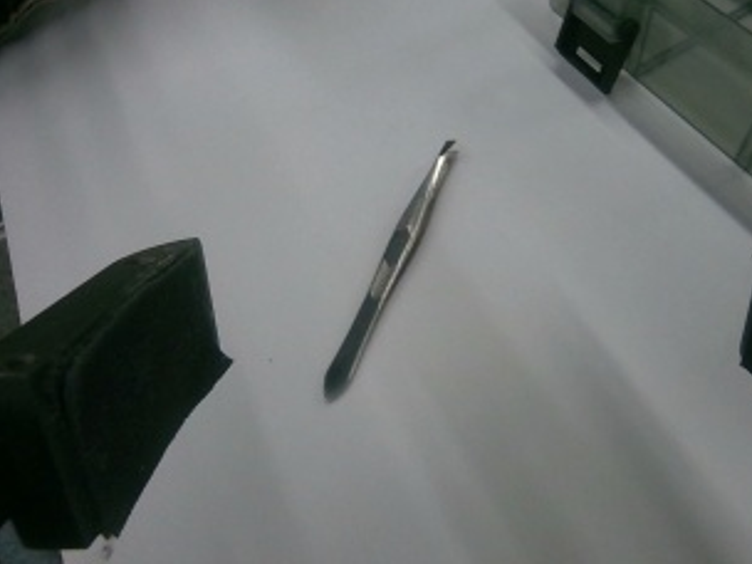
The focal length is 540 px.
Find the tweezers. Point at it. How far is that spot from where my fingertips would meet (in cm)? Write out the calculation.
Where the fingertips would meet: pixel (481, 298), depth ≈ 11.2 cm
Tweezers: pixel (394, 268), depth ≈ 16.1 cm
Forward = object depth - fingertip depth = 16.1 - 11.2 = 4.9 cm
Right of the fingertips ≈ -2.2 cm
Down from the fingertips ≈ -0.6 cm
Straight-line distance = sqrt(forward^2 + right^2 + down^2) = sqrt(4.9^2 + (-2.2)^2 + (-0.6)^2) = 5.4 cm
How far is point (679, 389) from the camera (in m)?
0.136
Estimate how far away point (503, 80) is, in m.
0.192
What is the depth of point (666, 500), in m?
0.125
